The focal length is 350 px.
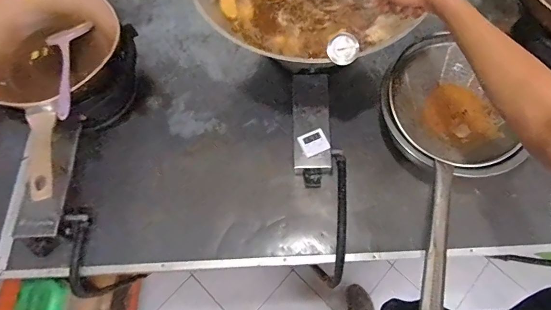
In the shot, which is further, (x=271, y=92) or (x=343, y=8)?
(x=271, y=92)

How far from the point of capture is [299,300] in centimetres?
144.9

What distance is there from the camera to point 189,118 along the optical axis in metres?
0.90

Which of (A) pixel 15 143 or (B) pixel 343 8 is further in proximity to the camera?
(A) pixel 15 143

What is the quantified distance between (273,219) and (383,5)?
0.50m

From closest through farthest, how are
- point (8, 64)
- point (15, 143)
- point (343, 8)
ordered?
point (343, 8), point (8, 64), point (15, 143)

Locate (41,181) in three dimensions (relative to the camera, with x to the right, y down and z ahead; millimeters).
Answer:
(-391, 44, 646)

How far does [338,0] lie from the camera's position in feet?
2.32

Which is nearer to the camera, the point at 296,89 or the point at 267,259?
the point at 267,259

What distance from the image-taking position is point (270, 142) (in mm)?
873

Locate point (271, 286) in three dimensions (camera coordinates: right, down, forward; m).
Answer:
(-0.007, 0.533, 1.456)

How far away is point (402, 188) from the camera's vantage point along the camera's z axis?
2.589 feet

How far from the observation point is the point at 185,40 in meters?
0.99

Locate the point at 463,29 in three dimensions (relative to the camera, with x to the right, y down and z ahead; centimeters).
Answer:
(26.2, -17.5, 45.7)

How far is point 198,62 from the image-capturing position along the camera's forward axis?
0.97m

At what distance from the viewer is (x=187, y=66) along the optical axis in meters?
0.97

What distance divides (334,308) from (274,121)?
928 mm

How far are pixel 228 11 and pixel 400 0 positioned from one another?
358 millimetres

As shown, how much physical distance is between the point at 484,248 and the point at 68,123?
918mm

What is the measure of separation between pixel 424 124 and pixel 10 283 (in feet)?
3.17

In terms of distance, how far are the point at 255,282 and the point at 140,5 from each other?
3.535ft

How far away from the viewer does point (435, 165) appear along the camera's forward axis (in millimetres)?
670

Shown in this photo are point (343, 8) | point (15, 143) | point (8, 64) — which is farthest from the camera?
point (15, 143)
